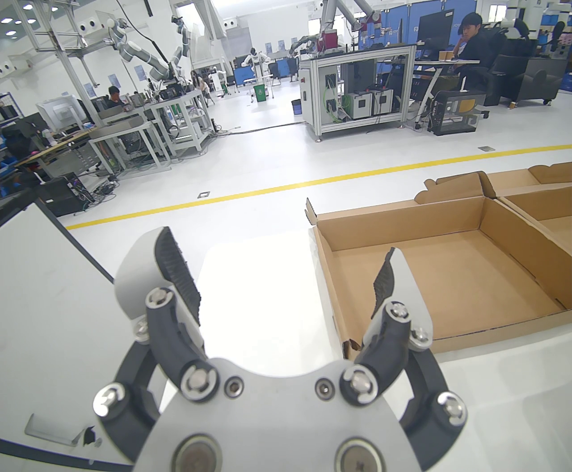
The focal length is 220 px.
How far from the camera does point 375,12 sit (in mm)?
2364

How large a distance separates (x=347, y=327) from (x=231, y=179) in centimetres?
245.9

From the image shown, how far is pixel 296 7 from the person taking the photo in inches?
174.67

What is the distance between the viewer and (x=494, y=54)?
2.248 metres

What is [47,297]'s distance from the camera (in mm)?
385

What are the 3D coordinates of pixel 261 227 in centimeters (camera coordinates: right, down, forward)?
(-13.7, -9.3, 170.2)

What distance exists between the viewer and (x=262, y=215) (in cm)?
183.1

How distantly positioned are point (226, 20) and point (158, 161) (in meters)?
4.339

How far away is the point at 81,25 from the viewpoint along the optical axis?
2.999 m

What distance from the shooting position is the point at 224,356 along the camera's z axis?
11.89 inches

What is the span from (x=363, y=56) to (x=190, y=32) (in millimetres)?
2858

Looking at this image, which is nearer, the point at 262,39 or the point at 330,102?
the point at 330,102

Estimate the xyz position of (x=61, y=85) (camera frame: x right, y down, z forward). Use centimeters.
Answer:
(-365.0, -258.9, 320.6)

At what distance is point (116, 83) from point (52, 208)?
276.1 cm

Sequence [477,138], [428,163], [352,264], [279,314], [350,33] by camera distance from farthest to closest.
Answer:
[350,33], [477,138], [428,163], [352,264], [279,314]

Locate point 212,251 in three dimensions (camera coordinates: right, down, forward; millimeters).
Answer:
(-148, 29, 479)

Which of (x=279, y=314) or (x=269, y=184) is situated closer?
(x=279, y=314)

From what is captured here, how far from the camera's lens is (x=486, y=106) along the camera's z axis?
2.971 meters

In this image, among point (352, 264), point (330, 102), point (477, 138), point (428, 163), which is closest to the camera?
point (352, 264)

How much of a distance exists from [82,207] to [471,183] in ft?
11.678

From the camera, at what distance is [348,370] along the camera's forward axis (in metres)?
0.061

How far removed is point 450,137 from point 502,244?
110.89 inches
